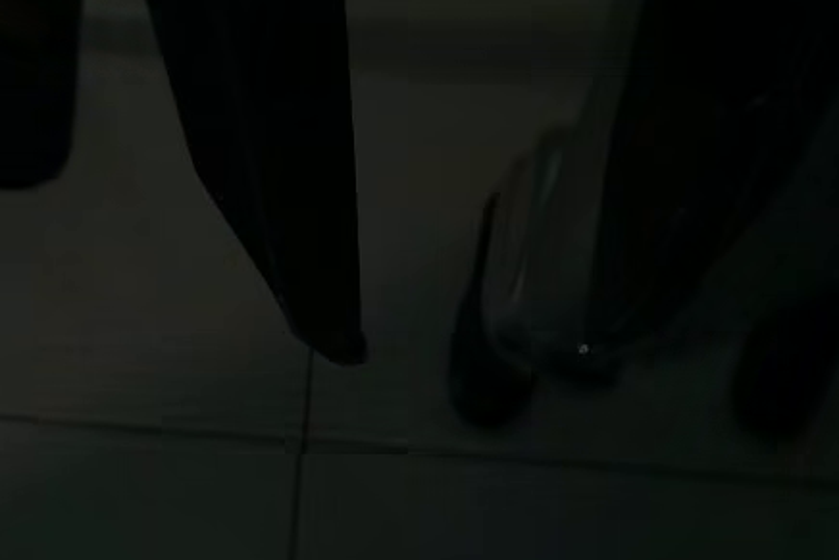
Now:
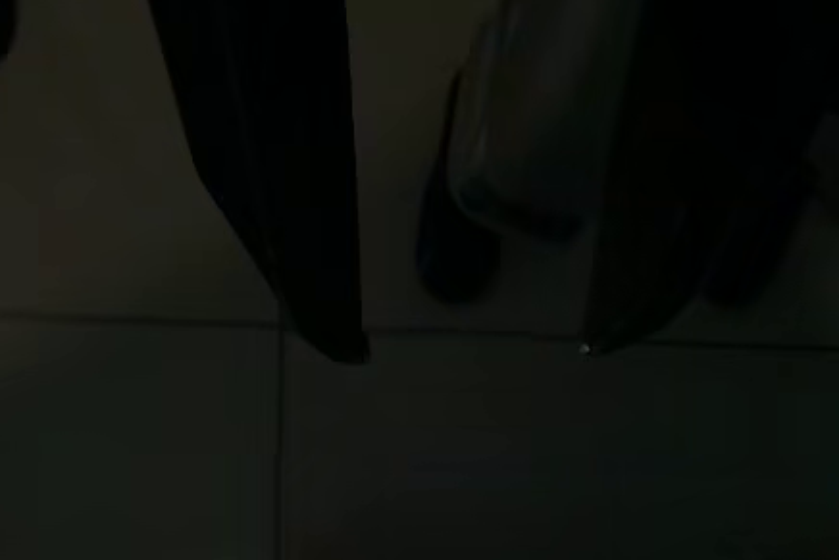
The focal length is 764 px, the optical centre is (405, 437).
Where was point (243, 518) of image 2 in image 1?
out of view
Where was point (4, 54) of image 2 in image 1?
[60, 170]
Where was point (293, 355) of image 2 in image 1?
[316, 472]
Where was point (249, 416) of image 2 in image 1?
[266, 533]
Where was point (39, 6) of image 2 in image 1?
[97, 127]
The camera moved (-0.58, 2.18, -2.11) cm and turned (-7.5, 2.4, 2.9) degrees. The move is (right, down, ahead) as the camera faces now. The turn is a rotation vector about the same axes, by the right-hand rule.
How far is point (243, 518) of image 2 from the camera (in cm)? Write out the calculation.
Same point in image 1: out of view, so can't triangulate
Depth ≈ 68.0 cm
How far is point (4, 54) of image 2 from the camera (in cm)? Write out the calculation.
Same point in image 1: (60, 170)
Lens distortion: small
Corrected for the turn = (60, 170) rotated by (7.5, -2.4, -2.9) degrees = (-17, 65)
Shift in x = -17 − 4 = -21 px
Pixels from centre = -17 − 405 = -422 px
Depth = (focal length × move right − pixels from centre × move ahead) / shift = (764 × (-0.58) − (-422) × (-2.11)) / (-21) = (-443.12 − 890.42) / (-21) = -1333.54 / (-21) = 63.5 cm
